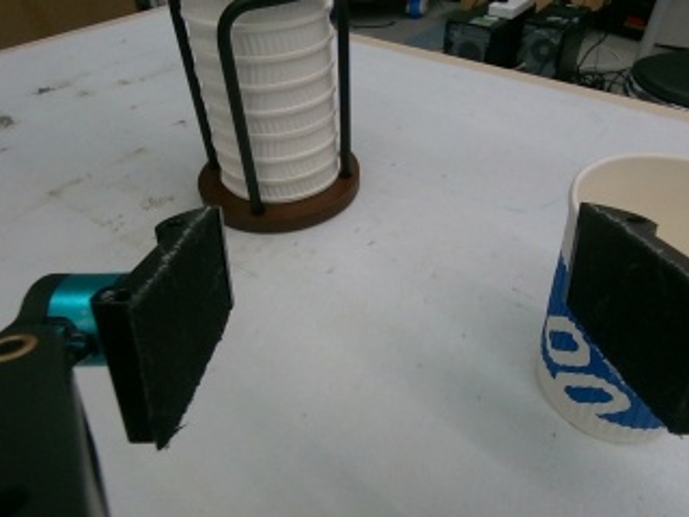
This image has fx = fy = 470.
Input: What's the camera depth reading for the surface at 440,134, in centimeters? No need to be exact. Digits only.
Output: 37
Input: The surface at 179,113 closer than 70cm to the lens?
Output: yes
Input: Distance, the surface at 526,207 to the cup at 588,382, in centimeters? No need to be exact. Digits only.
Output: 15
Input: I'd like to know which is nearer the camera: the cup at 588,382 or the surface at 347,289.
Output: cup at 588,382
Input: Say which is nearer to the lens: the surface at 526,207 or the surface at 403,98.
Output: surface at 526,207
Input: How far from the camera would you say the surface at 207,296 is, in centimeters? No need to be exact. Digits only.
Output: 10
